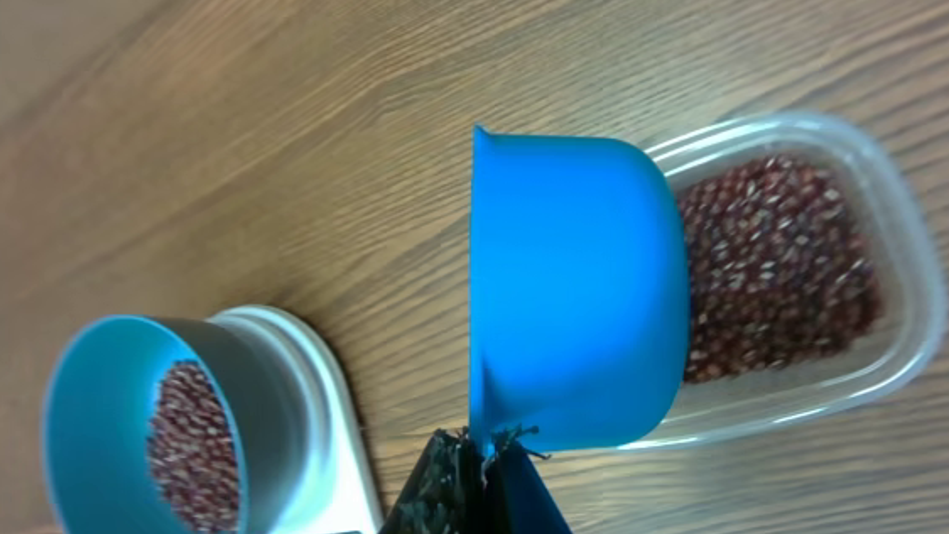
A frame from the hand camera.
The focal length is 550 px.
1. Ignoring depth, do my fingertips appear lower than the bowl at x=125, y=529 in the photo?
No.
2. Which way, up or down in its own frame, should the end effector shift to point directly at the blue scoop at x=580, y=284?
Up.
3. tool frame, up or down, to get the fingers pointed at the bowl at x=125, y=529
Down.
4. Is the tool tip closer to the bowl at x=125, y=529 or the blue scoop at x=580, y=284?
The blue scoop.
